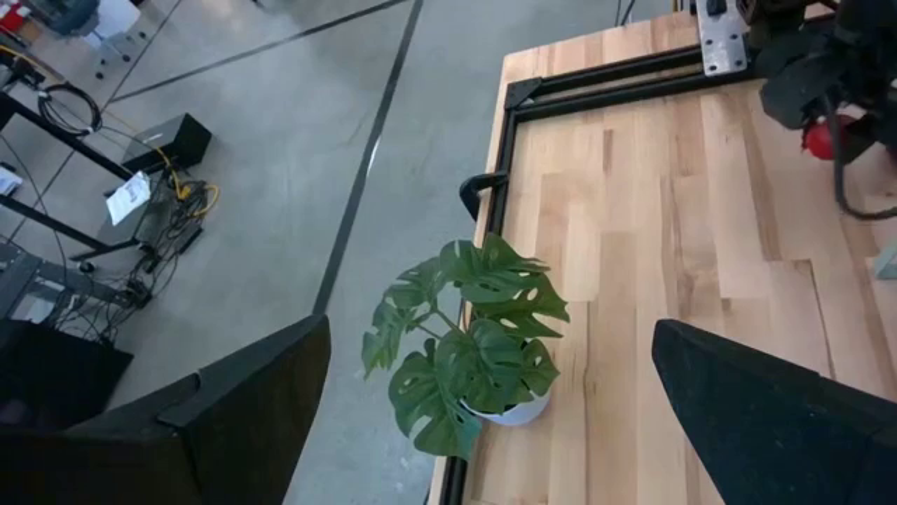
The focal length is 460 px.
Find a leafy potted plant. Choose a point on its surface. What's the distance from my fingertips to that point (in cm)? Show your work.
Where the fingertips would meet: at (494, 336), depth ≈ 11.0 cm
Leafy potted plant: at (481, 373), depth ≈ 35.8 cm
Forward = object depth - fingertip depth = 35.8 - 11.0 = 24.8 cm
Right of the fingertips ≈ 1.3 cm
Down from the fingertips ≈ 7.3 cm
Straight-line distance = √(forward² + right² + down²) = √(24.8² + 1.3² + 7.3²) = 25.9 cm
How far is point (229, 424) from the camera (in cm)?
6.7
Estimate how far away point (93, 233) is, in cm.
299.8
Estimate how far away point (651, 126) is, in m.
0.65
